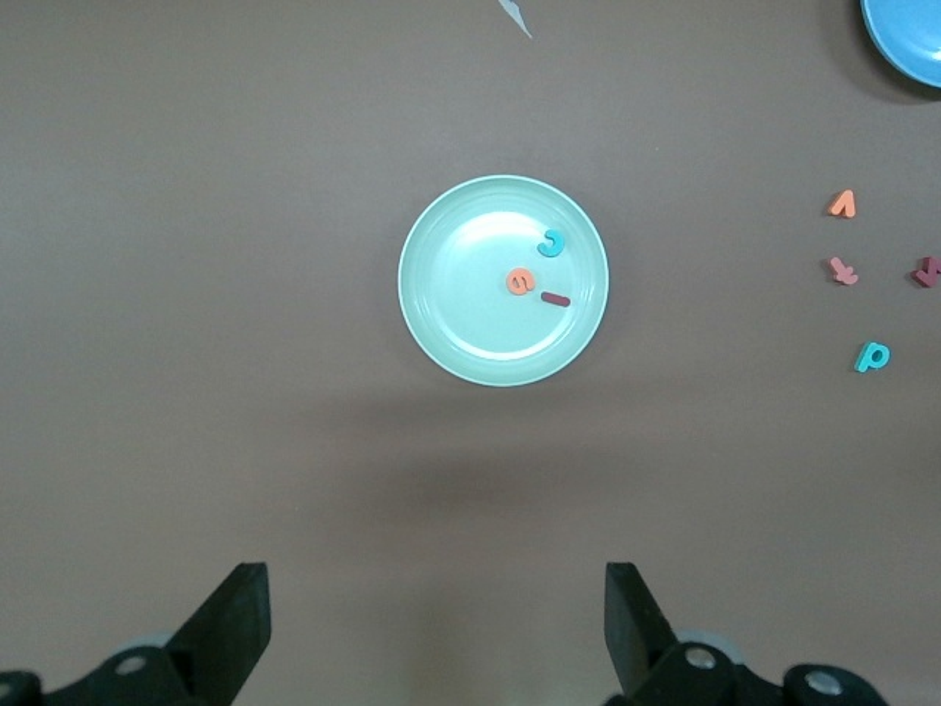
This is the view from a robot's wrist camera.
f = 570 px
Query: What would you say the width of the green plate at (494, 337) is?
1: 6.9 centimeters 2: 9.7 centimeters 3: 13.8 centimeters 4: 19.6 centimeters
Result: 4
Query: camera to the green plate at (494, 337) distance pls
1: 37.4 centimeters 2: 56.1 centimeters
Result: 2
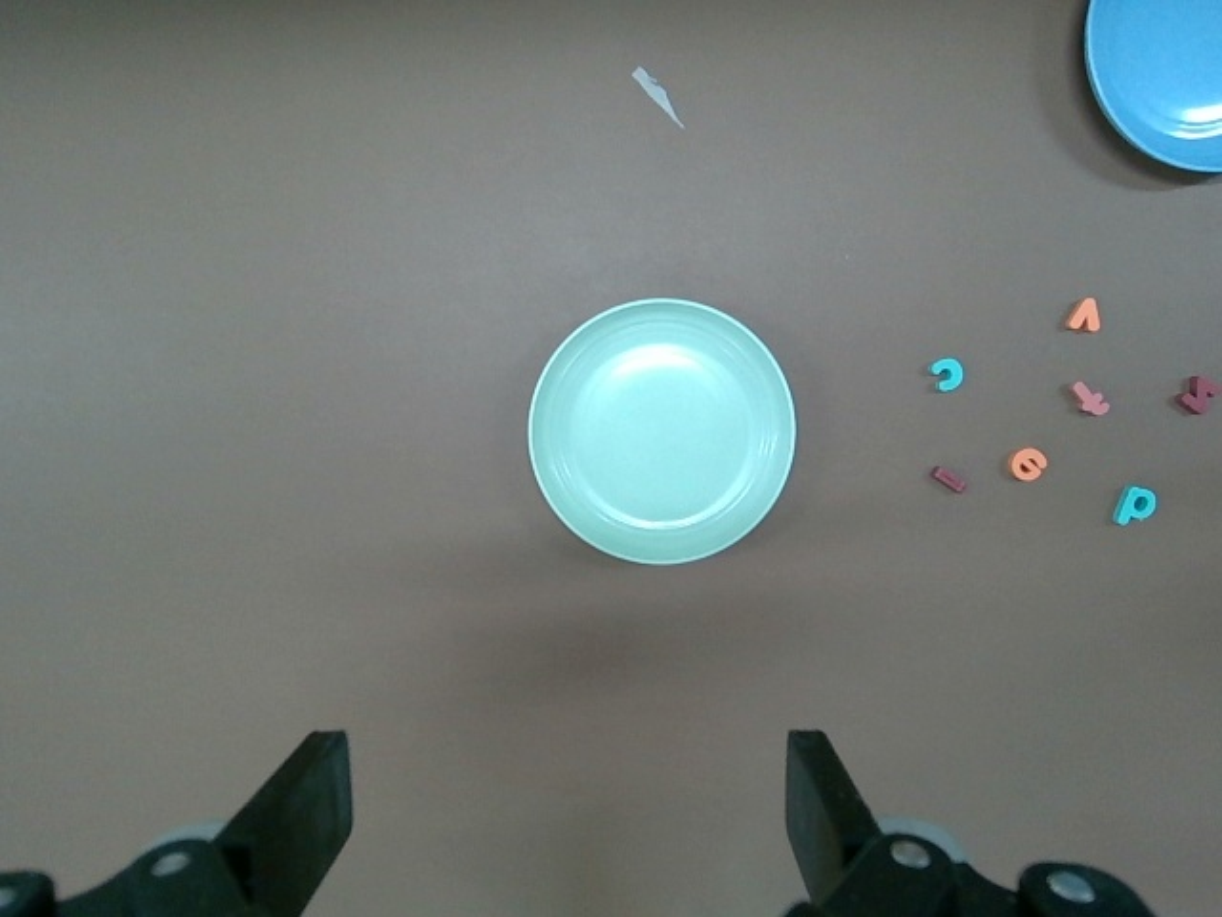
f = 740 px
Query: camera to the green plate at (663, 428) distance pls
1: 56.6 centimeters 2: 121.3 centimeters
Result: 1
